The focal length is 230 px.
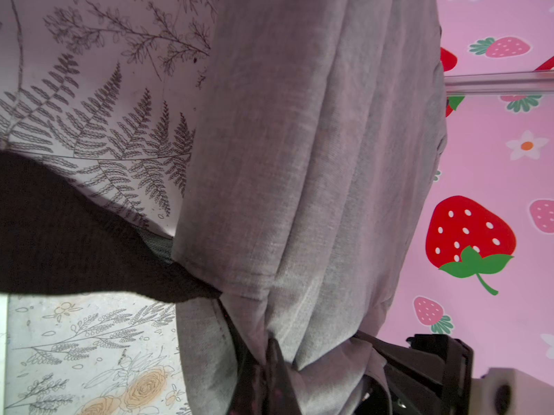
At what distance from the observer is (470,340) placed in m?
0.57

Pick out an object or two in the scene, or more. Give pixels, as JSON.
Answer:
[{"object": "grey cloth", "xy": [301, 179]}]

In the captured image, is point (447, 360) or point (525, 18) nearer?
point (447, 360)

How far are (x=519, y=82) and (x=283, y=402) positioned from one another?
775mm

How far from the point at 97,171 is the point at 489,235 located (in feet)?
2.45

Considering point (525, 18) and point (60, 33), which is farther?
point (525, 18)

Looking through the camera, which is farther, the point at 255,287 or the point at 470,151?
the point at 470,151

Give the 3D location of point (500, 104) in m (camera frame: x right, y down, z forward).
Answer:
(0.523, -0.226, 0.571)

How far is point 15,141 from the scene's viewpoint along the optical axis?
0.359 feet

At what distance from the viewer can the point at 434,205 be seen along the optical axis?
2.077 ft

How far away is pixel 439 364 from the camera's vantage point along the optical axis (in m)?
0.20

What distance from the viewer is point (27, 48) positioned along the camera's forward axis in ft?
0.34

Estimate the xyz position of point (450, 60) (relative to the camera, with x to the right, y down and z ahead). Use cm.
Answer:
(39.7, -31.6, 55.7)

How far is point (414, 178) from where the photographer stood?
28.1 centimetres

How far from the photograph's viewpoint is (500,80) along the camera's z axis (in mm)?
557

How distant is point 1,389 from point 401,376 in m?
0.27

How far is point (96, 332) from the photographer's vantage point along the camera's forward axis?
0.526 ft

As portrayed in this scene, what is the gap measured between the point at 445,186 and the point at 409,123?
0.52 m
